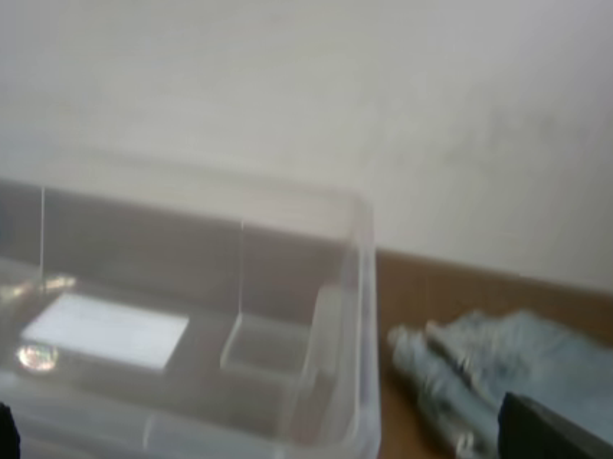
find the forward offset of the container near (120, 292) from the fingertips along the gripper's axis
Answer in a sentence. Looking down the gripper's axis, the fingertips are behind the container near (120, 292) by 32.1 centimeters.
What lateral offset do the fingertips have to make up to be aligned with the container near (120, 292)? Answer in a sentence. The sideways correction needed to align the end effector with the container near (120, 292) is 11.6 centimeters to the left.
